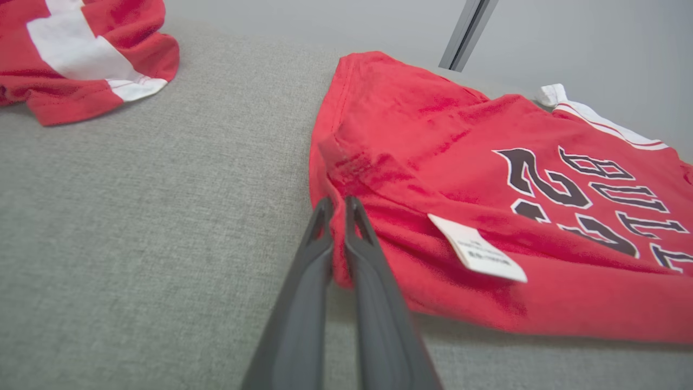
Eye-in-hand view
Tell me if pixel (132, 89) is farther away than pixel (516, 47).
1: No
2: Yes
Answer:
1
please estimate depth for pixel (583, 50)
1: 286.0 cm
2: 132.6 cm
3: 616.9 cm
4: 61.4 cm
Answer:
4
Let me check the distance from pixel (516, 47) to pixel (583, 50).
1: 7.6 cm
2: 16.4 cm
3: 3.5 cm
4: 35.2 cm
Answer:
2
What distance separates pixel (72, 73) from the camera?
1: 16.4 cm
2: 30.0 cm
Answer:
1
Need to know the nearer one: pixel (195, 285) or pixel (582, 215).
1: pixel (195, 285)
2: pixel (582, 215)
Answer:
1
